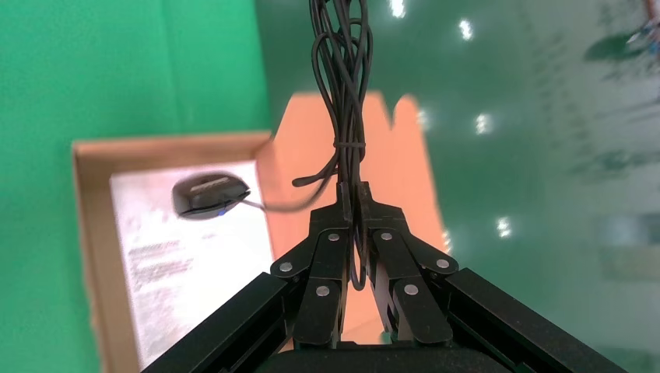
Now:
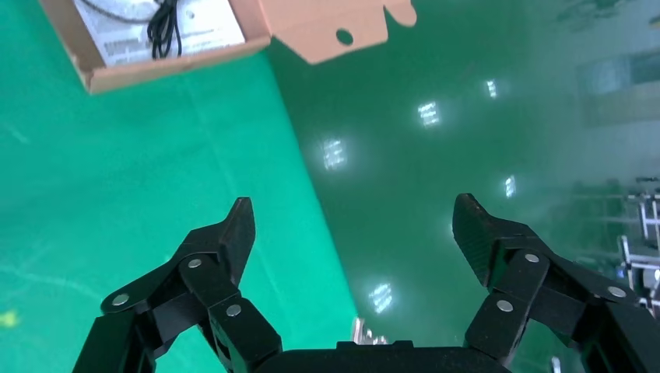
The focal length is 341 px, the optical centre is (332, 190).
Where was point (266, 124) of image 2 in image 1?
out of view
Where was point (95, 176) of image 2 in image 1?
out of view
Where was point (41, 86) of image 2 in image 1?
out of view
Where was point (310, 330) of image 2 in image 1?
out of view
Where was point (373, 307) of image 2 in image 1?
out of view
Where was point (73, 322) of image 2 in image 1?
out of view
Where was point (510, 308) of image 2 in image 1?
on the gripper
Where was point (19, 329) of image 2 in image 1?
out of view
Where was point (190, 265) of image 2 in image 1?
on the gripper
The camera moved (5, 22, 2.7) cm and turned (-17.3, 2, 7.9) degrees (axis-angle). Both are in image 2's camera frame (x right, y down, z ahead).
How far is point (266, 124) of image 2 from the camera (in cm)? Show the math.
Same point in image 1: out of view, so can't triangulate
Depth by eye ≈ 42.2 cm
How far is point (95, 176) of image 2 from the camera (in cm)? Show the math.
Same point in image 1: out of view, so can't triangulate
Depth by eye ≈ 31.3 cm
